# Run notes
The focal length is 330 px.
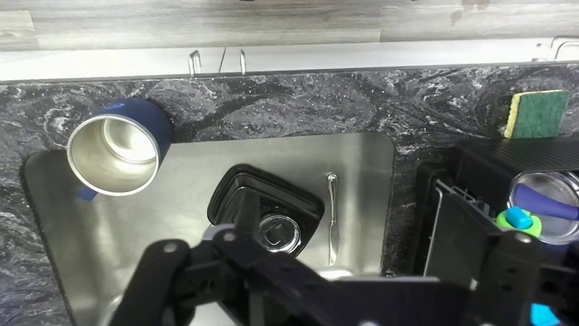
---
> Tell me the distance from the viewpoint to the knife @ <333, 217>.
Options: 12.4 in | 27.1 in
27.1 in
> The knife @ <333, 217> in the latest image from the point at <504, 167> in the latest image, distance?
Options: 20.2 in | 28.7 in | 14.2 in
14.2 in
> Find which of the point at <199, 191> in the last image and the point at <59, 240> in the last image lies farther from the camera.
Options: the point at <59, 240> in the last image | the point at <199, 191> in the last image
the point at <199, 191> in the last image
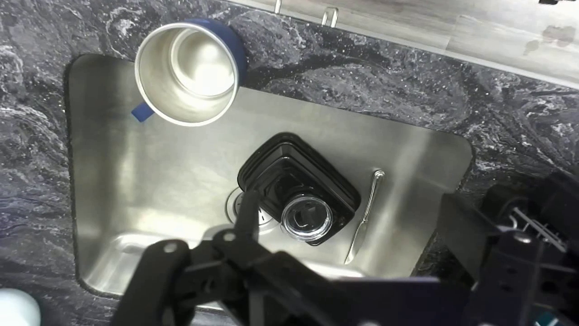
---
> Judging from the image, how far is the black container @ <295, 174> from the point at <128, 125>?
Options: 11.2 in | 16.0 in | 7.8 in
11.2 in
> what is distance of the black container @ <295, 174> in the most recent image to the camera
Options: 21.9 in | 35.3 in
21.9 in
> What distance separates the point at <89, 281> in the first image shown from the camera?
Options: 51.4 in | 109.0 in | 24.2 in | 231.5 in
24.2 in
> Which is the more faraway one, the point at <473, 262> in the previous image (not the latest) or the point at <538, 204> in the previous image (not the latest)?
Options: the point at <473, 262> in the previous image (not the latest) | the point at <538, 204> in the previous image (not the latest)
the point at <538, 204> in the previous image (not the latest)
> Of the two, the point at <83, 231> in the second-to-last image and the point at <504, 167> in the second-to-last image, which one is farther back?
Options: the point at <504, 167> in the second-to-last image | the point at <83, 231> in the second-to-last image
the point at <83, 231> in the second-to-last image
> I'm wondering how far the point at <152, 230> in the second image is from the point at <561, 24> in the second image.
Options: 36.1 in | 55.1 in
55.1 in
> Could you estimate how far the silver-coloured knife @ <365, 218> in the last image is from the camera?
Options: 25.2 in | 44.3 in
25.2 in
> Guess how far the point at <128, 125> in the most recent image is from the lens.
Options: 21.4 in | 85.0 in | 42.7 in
21.4 in
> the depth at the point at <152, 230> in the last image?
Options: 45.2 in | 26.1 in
26.1 in
